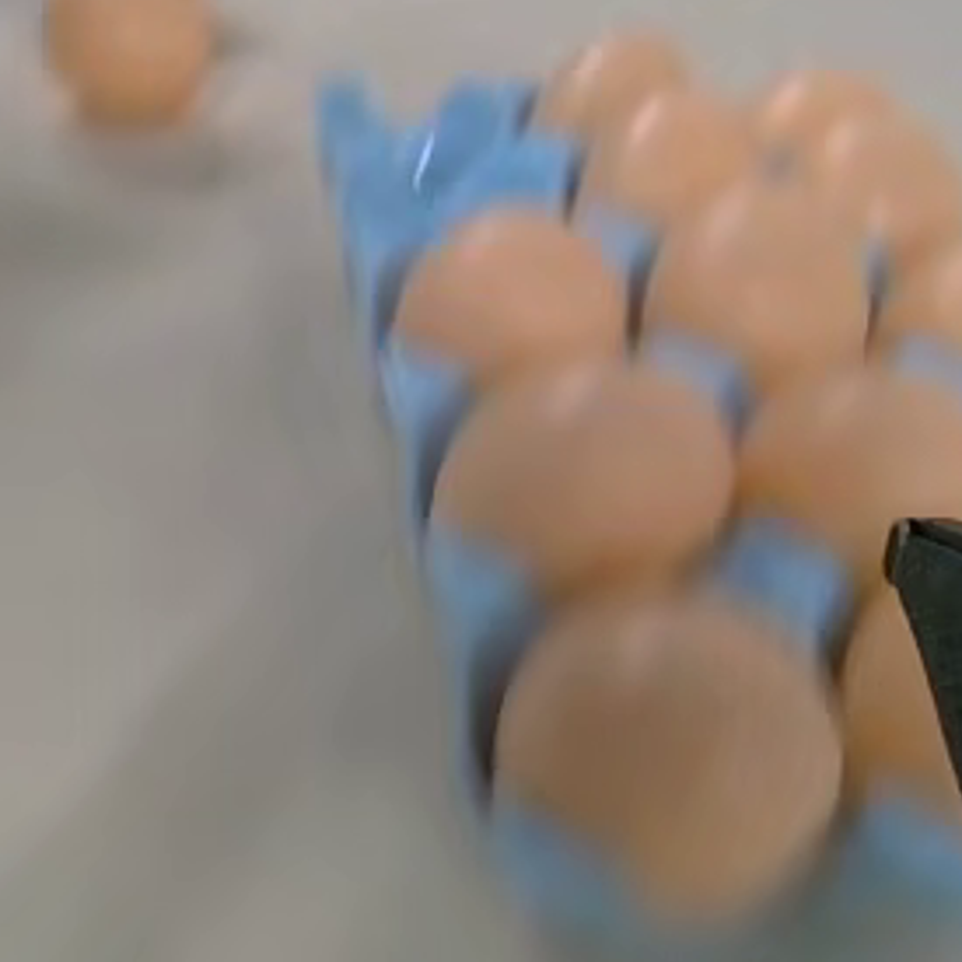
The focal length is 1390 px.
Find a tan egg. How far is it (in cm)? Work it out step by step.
Position in the image: (669, 725)
Opposite edges: (547, 633), (812, 856)
Apparent span = √((812 − 547)² + (856 − 633)²) = 346 px
Physical span ≈ 4.0 cm
Depth = focal length × physical span / apparent span = 1390 × 4.0 / 346 = 16.1 cm
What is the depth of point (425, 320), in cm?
23.2
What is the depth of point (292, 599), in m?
0.23
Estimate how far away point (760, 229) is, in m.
0.25
